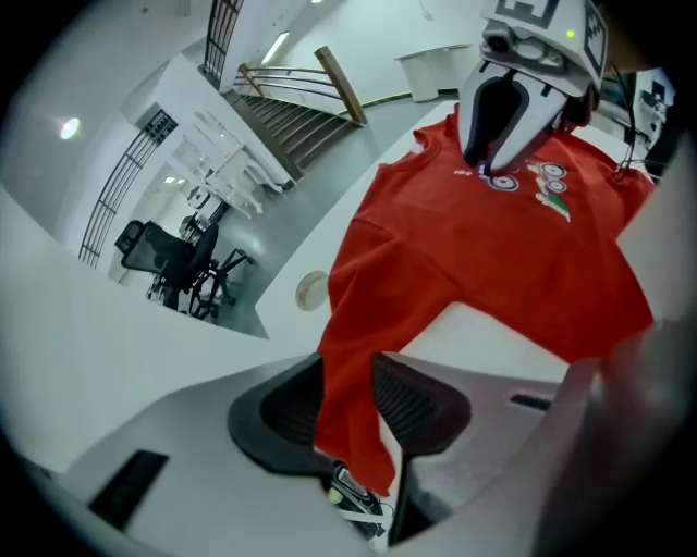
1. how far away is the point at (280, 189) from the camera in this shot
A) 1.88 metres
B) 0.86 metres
A) 1.88 metres
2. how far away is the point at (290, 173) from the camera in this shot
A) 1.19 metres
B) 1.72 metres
B) 1.72 metres
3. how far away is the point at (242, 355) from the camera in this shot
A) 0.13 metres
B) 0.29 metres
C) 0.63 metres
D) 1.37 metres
B) 0.29 metres
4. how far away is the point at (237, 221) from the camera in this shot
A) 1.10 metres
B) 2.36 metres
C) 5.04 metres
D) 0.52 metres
B) 2.36 metres
